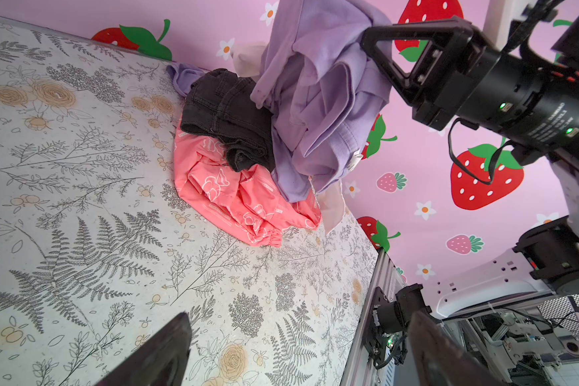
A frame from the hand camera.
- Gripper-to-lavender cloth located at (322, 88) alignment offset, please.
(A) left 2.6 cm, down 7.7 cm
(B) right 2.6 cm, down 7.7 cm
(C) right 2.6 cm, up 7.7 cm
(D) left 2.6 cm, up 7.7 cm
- (C) right 2.6 cm, up 7.7 cm
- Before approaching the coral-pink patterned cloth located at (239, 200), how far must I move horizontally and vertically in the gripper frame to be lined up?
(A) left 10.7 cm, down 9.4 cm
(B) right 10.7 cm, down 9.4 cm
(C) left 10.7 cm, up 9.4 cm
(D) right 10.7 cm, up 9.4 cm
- (A) left 10.7 cm, down 9.4 cm
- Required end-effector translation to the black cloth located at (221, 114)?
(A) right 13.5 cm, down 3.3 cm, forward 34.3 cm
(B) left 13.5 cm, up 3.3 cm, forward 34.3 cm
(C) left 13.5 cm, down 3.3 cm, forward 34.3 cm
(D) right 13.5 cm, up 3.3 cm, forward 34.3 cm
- (B) left 13.5 cm, up 3.3 cm, forward 34.3 cm
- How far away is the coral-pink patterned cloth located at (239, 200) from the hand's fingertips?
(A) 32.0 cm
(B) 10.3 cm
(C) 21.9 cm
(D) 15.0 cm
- (A) 32.0 cm
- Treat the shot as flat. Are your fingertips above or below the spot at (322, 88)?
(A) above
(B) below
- (B) below
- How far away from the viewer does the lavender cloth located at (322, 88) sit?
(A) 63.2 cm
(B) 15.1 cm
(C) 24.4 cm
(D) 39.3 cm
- (C) 24.4 cm
